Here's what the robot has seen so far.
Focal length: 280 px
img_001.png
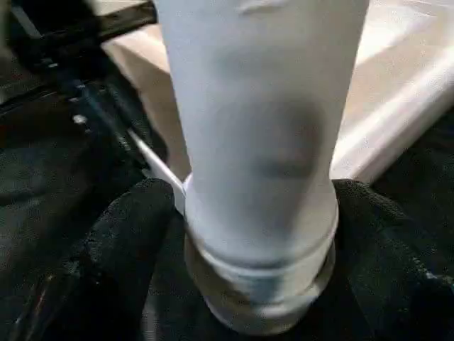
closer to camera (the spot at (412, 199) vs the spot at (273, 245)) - The spot at (273, 245)
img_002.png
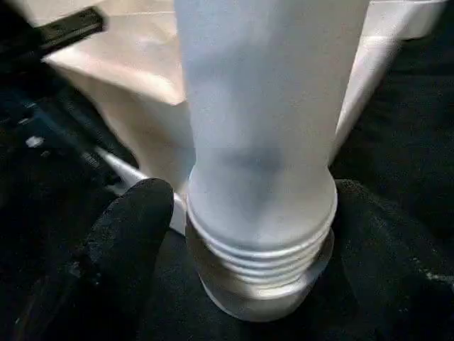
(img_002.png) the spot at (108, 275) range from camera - 0.062 meters
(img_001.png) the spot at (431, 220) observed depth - 0.156 meters
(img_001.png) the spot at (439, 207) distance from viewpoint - 0.162 meters
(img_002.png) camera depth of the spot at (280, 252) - 0.075 meters
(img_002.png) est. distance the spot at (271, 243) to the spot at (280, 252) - 0.004 meters
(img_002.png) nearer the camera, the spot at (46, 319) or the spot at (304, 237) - The spot at (46, 319)
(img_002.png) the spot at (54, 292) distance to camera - 0.055 meters
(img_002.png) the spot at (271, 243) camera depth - 0.074 meters
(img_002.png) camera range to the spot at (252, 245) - 0.075 meters
